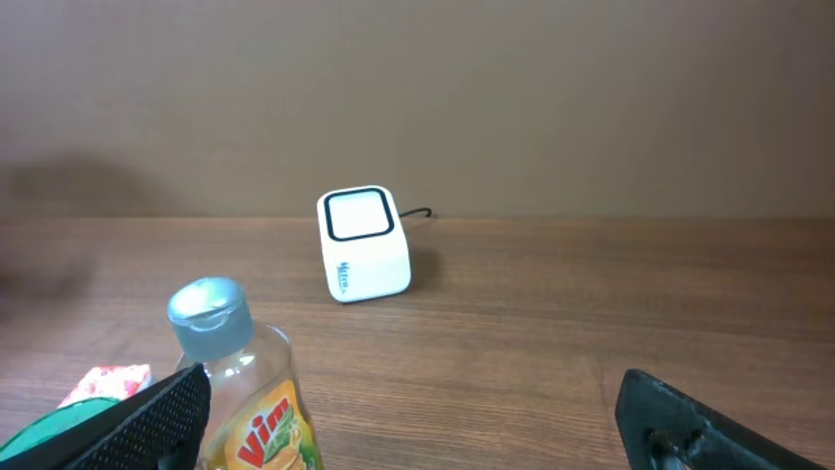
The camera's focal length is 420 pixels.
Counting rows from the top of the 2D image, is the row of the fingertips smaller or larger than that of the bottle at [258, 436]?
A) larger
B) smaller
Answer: B
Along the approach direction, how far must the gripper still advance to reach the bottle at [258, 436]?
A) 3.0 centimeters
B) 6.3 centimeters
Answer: B
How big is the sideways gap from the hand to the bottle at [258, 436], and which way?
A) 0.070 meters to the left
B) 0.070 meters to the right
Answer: A
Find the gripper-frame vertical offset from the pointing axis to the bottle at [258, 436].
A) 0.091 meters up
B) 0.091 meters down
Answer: B
